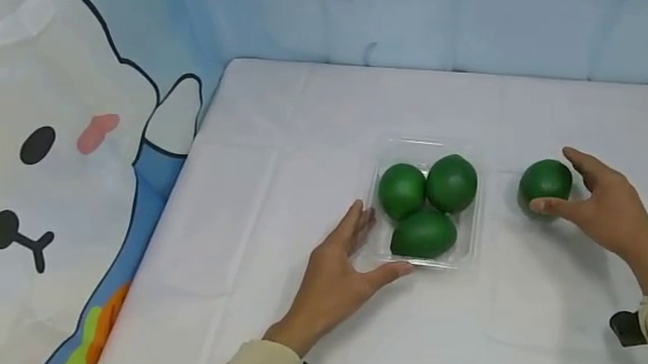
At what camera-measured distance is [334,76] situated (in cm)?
81.1

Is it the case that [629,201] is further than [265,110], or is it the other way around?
[265,110]

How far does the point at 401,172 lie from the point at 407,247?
97 mm

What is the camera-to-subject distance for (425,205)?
0.634m

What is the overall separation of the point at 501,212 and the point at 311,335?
277mm

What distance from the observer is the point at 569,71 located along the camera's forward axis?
74.4 centimetres

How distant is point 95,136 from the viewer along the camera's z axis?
0.575 m

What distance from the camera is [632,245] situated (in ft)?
1.657

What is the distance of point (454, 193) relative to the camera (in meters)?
0.607

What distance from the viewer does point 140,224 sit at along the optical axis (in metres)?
0.660

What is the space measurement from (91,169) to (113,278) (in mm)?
134

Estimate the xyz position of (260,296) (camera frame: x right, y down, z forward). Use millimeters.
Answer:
(-68, 139, 638)

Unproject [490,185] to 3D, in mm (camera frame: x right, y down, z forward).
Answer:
(201, 5, 671)

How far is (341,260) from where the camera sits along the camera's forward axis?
0.557 meters

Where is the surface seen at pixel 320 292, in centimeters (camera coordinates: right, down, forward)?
(-0.2, 11.4, 53.8)

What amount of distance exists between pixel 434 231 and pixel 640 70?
0.382m

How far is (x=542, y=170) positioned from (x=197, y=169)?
426 mm

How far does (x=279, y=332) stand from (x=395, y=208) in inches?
7.96

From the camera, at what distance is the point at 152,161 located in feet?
2.236
